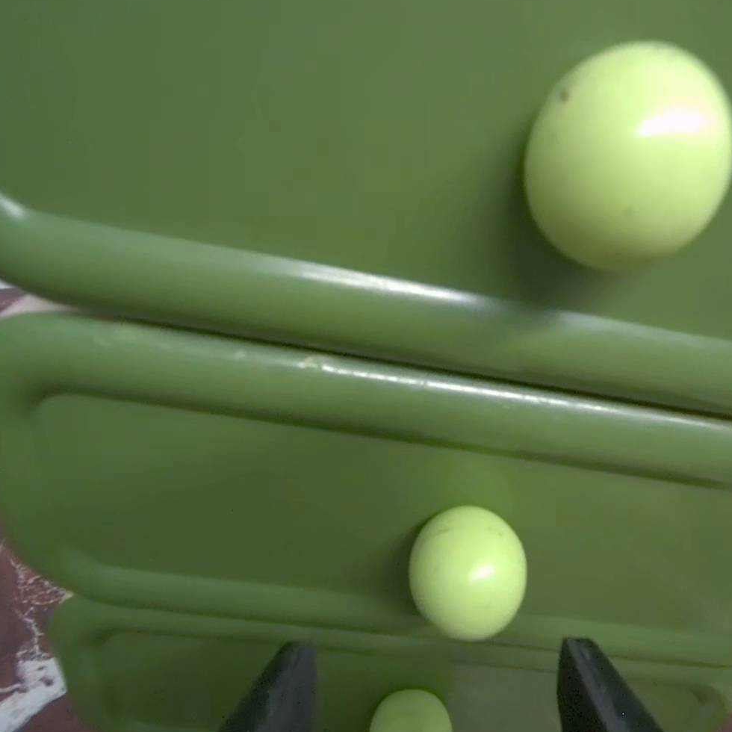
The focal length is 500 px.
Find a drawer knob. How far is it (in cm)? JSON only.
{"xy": [468, 556], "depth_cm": 9.2}
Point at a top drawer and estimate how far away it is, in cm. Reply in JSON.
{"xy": [209, 129], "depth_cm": 6.4}
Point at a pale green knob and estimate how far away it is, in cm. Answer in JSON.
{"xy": [633, 132], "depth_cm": 5.4}
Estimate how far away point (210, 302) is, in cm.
7.6
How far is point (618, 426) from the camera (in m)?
0.090
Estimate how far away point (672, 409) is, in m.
0.092
